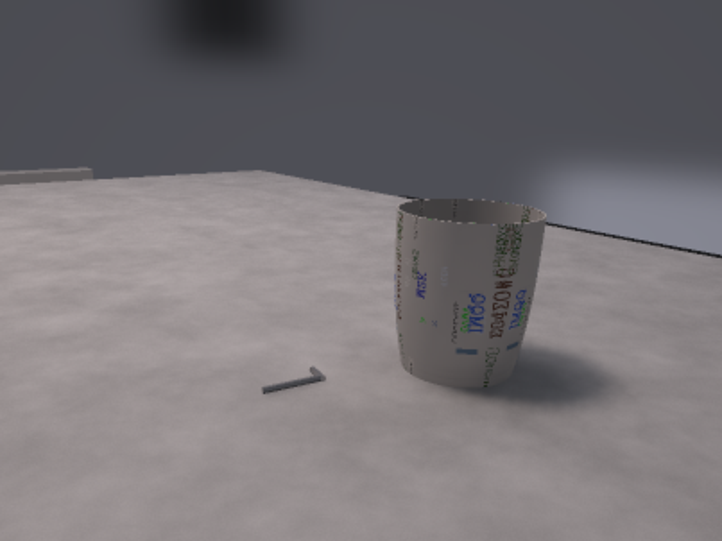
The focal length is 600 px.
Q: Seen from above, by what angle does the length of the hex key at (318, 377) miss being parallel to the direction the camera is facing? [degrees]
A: 59
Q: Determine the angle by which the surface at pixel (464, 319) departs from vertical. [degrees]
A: 4
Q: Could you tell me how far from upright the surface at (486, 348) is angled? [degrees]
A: 7
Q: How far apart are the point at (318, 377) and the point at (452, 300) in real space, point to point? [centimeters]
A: 10.4
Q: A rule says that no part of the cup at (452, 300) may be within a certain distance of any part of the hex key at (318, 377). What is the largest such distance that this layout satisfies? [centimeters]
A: 5.8
